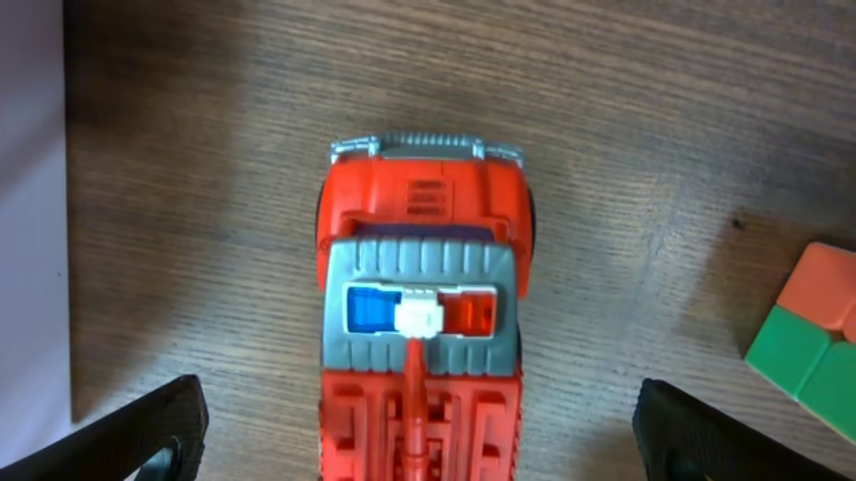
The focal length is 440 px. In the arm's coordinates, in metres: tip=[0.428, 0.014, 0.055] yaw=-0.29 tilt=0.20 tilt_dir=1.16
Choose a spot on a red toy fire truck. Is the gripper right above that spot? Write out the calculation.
Red toy fire truck: at (421, 321)
Spot straight below the gripper: (423, 397)
Error right in the image ≈ 0.001 m
Error up in the image ≈ 0.019 m
Image right, in the arm's axes = (cos(yaw), sin(yaw)) = (cos(-0.29), sin(-0.29)) = (0.958, -0.286)
Image up, in the arm's axes = (-sin(yaw), cos(yaw)) = (0.286, 0.958)
Move = error right × image right + error up × image up = 0.001 × (0.958, -0.286) + 0.019 × (0.286, 0.958) = (0.006, 0.018) m
New position = tip + move = (0.428, 0.014) + (0.006, 0.018) = (0.434, 0.032) m
Distance to move = √(0.006² + 0.018²) = 0.019 m
Lined up (within 0.02 m)? 0.019 < 0.02, so yes
